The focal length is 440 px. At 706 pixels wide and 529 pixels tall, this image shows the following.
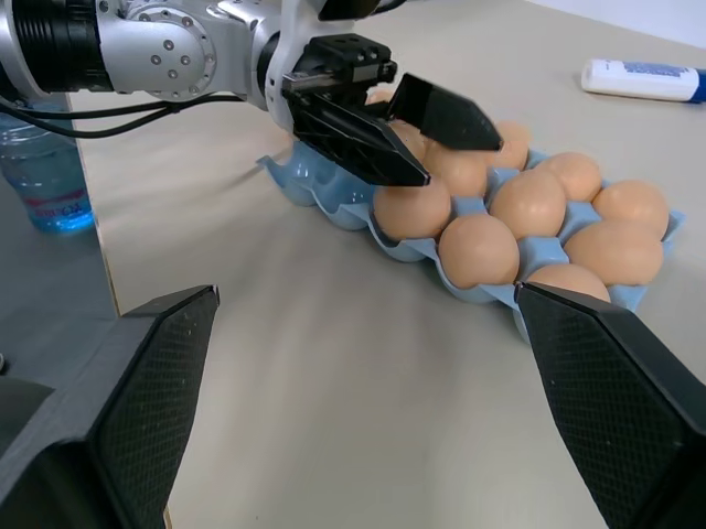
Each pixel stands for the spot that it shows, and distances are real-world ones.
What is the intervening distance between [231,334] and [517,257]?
0.16 metres

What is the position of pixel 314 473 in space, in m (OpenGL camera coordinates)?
(-0.014, -0.089, -0.184)

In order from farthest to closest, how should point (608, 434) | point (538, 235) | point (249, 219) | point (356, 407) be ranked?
1. point (249, 219)
2. point (538, 235)
3. point (356, 407)
4. point (608, 434)

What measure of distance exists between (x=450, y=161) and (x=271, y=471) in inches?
7.55

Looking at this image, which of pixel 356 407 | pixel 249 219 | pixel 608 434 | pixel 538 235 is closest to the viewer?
pixel 608 434

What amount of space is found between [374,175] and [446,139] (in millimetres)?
71

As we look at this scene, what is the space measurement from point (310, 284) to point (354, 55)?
0.13 m

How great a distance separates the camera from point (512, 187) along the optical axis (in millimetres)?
255

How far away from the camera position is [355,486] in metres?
0.18

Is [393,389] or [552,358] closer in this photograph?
[552,358]

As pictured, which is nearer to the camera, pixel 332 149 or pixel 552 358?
pixel 552 358

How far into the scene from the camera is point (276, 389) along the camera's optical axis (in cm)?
21.4

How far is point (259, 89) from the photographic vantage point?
26.5cm

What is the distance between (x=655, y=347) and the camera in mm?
68

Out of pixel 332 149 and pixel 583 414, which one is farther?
pixel 332 149

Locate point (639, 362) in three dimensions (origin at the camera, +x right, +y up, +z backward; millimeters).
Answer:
(44, -15, -65)

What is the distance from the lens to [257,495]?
6.99 inches

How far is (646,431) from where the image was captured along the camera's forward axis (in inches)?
2.42

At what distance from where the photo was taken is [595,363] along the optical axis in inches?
2.89

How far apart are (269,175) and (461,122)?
0.17 meters

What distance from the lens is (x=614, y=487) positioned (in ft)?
0.22

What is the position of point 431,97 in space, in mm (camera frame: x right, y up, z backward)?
(51, 100, -263)

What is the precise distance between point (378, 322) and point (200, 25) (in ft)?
0.64
